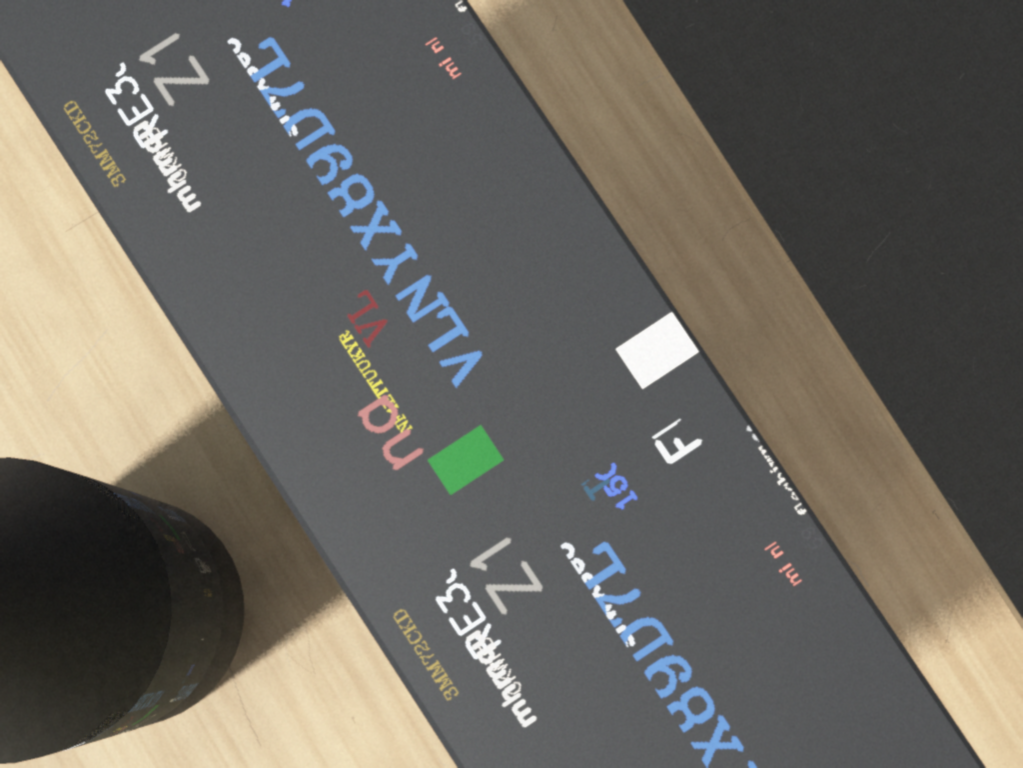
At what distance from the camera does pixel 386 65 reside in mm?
254

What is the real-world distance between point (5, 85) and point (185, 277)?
319 mm

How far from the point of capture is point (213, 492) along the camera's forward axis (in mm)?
534

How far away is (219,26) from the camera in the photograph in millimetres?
255

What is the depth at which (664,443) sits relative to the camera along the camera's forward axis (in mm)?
249

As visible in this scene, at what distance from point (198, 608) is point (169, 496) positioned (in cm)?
8.7

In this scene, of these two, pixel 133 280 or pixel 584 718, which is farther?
pixel 133 280

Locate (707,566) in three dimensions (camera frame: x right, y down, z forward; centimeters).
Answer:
(2.4, 2.2, 24.7)

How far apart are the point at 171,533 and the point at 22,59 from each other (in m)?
0.207

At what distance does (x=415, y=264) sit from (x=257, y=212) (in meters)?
0.021

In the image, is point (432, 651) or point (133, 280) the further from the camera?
point (133, 280)

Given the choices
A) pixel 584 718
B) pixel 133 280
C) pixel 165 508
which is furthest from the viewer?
pixel 133 280

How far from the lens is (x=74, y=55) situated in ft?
0.835

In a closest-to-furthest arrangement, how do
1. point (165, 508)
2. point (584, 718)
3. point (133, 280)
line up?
1. point (584, 718)
2. point (165, 508)
3. point (133, 280)

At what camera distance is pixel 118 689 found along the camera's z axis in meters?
0.388

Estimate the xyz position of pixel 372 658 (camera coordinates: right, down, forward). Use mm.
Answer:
(-37, 72, 529)

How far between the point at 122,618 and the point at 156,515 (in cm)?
6.6

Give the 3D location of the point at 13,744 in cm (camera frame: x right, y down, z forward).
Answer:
(-9.5, 6.8, 38.0)

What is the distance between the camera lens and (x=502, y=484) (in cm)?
24.8

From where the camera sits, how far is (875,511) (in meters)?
0.533

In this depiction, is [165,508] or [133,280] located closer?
[165,508]

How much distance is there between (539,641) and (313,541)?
0.031m

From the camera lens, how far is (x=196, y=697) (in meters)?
0.510
